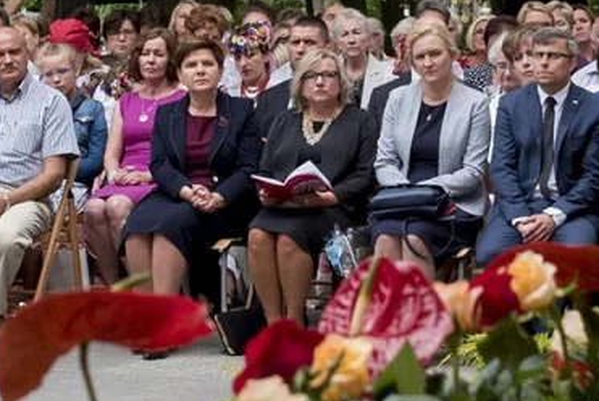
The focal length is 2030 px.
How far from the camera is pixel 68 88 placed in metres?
13.4

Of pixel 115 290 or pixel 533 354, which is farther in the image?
pixel 533 354

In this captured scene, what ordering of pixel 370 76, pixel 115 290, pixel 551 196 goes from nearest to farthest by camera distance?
pixel 115 290 → pixel 551 196 → pixel 370 76

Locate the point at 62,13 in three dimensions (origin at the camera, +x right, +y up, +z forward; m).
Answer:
(-2.44, 1.92, 20.89)

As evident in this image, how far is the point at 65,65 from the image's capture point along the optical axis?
13.5 m

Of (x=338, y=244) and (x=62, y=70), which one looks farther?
(x=62, y=70)

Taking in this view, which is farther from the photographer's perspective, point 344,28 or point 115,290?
point 344,28

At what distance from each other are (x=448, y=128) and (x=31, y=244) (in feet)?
8.26

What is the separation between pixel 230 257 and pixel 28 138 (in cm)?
139

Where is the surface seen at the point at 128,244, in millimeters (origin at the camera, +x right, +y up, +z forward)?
(-963, -250, 11405)

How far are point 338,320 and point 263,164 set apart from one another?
8.60 m

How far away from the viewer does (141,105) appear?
40.9 feet

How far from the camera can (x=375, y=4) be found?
124 ft

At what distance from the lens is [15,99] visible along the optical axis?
39.0 ft

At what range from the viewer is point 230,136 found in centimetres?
1149

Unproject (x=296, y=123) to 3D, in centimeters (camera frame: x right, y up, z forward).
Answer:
(-2, 42, 1124)

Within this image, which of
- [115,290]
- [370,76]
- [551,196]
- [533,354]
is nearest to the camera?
[115,290]

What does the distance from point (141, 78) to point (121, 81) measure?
546 mm

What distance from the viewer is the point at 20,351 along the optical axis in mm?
2130

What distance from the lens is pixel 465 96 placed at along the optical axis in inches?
434

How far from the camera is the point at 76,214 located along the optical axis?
39.5 ft

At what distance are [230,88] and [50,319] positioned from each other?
11.4 meters

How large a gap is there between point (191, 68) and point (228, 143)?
481 mm
